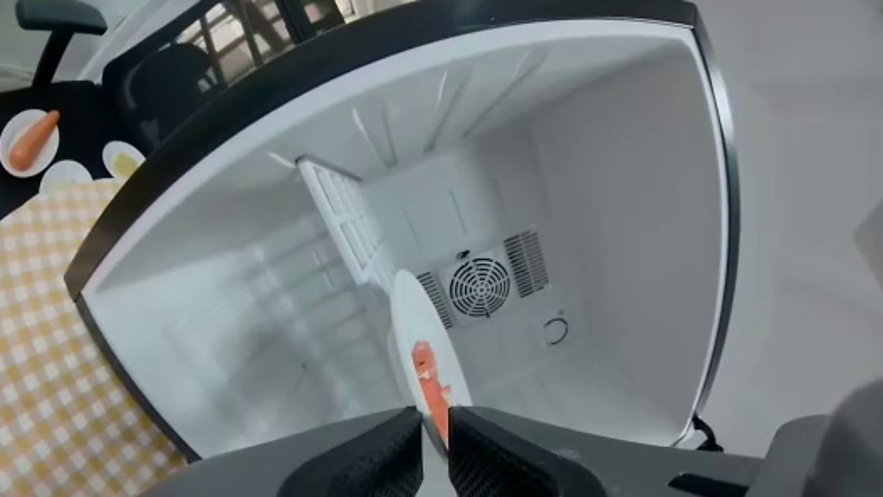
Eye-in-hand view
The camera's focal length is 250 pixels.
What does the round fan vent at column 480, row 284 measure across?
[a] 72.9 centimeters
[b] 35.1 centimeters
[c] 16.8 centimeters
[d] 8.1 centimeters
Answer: d
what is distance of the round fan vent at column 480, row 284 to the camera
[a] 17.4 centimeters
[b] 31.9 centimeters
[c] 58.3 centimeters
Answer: b
